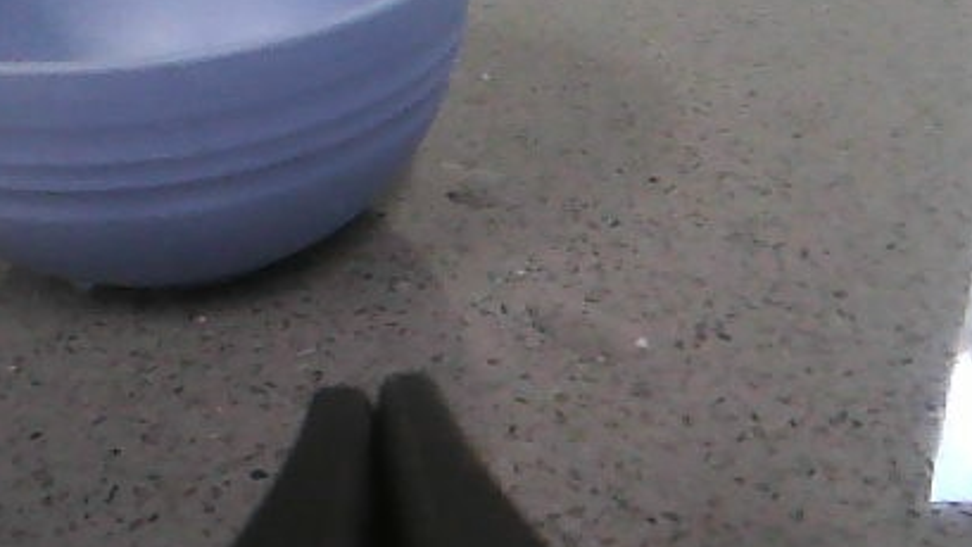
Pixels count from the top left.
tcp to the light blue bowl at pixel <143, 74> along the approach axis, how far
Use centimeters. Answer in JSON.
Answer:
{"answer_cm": 9.1}
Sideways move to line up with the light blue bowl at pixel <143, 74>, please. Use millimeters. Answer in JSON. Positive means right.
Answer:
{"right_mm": -40}
